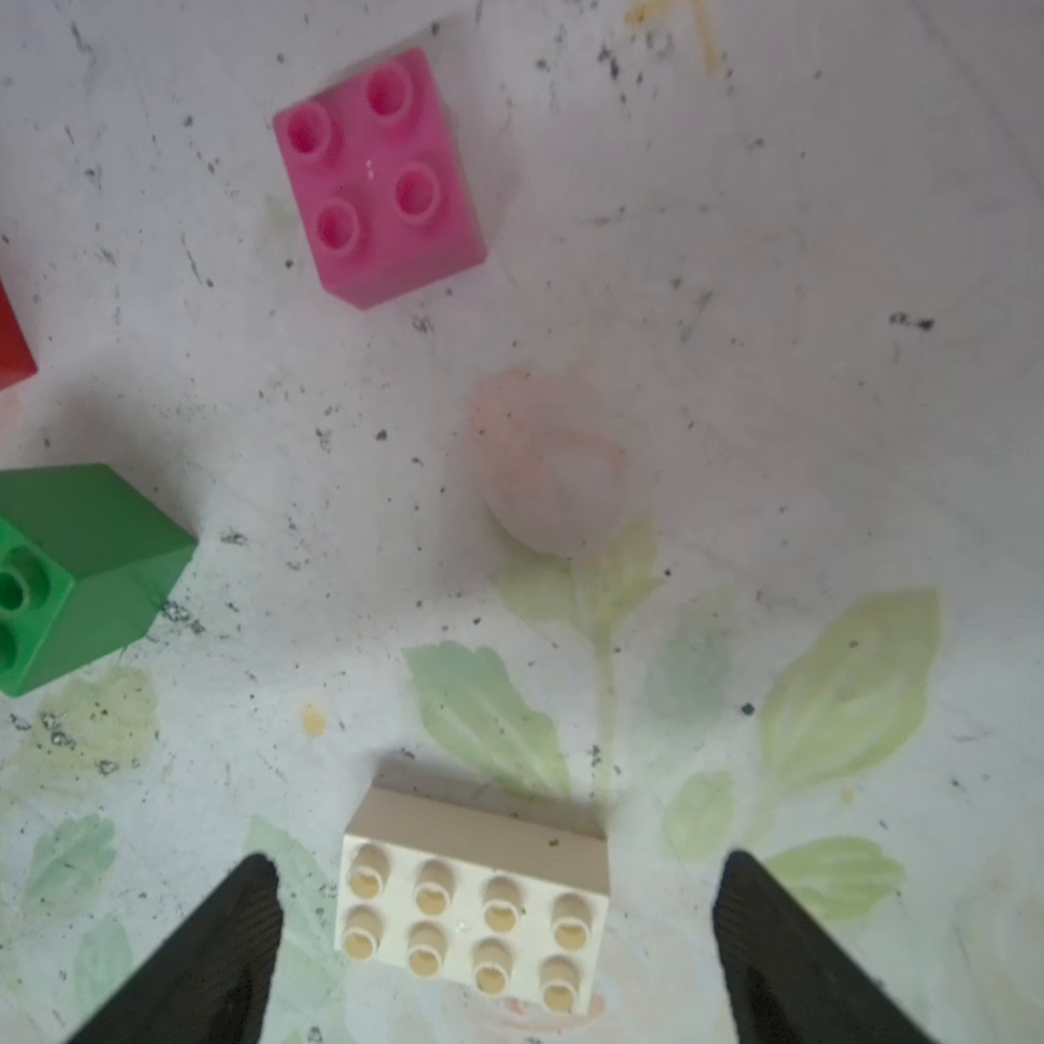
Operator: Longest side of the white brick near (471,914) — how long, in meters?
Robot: 0.062 meters
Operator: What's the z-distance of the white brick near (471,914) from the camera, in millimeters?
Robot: 140 millimeters
